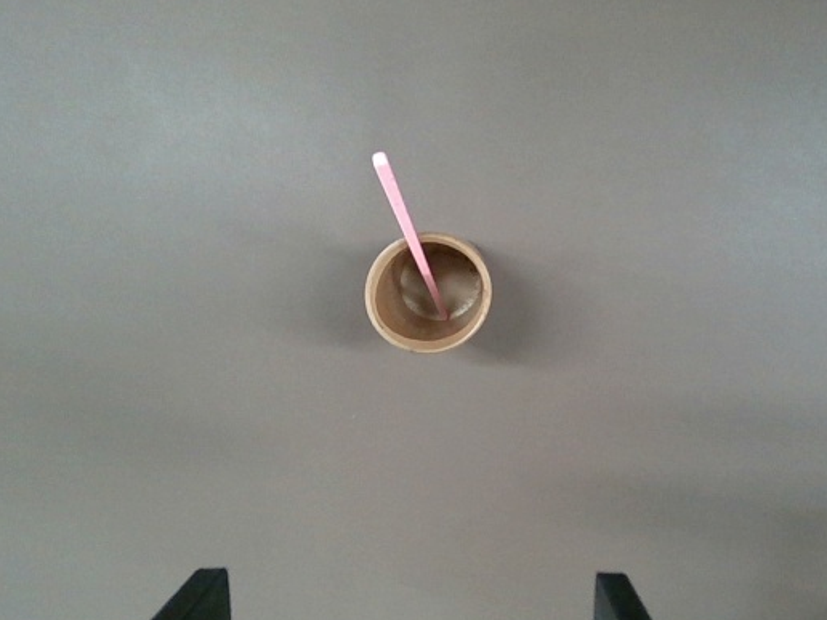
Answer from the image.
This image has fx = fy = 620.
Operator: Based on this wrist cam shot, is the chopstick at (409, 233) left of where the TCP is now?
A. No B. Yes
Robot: B
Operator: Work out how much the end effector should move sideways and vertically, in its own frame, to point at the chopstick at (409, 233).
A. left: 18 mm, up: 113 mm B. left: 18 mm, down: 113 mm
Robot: A
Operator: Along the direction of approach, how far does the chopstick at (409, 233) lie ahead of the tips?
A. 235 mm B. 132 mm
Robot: A
